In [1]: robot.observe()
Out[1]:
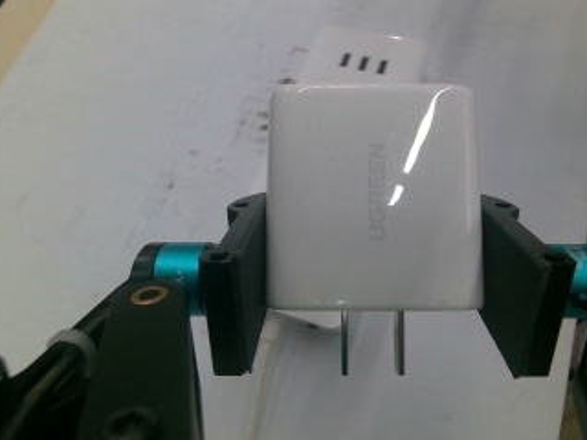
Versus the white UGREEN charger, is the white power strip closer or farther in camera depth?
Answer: farther
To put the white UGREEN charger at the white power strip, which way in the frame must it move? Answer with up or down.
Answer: up
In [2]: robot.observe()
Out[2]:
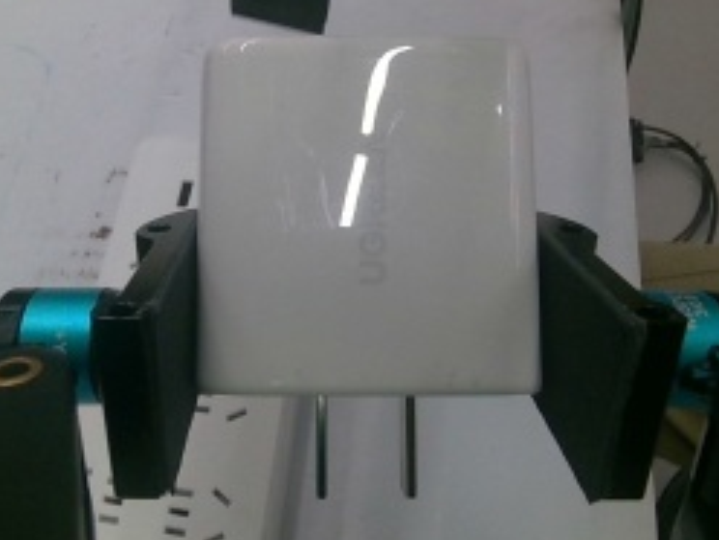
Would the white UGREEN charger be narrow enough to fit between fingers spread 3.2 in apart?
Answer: yes
